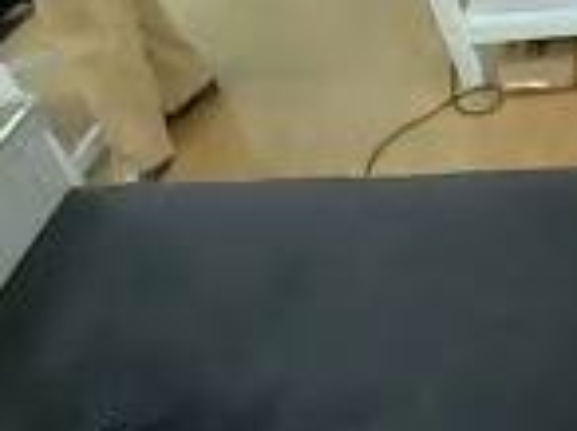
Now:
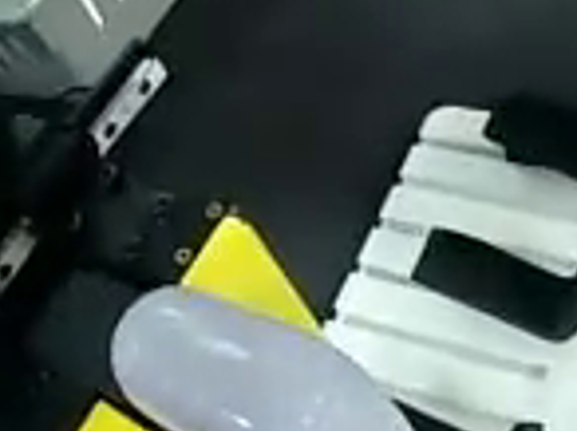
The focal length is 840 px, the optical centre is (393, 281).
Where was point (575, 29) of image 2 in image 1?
[222, 351]
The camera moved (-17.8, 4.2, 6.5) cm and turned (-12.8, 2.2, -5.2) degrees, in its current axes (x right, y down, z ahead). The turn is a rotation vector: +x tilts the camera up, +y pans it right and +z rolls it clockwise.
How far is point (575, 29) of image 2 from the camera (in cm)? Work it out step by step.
Match in image 1: (222, 351)
Lens distortion: too large to triangulate
Depth by eye ~ 34.2 cm
